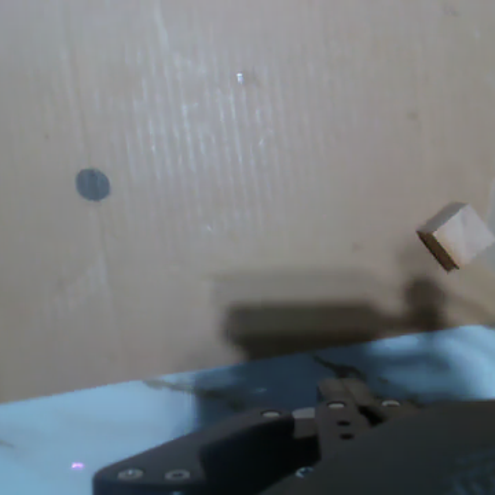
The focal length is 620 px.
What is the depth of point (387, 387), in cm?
43.1
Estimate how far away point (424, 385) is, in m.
0.432
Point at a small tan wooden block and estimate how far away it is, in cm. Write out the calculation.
Position in the image: (455, 234)
Edge pixels: (433, 254), (479, 217)
Apparent size = sqrt((479 - 433)**2 + (254 - 217)**2) = 59 px
Physical size ~ 3.7 cm
Depth = focal length * physical size / apparent size = 620 * 3.7 / 59 = 38.9 cm
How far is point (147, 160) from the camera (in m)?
0.407
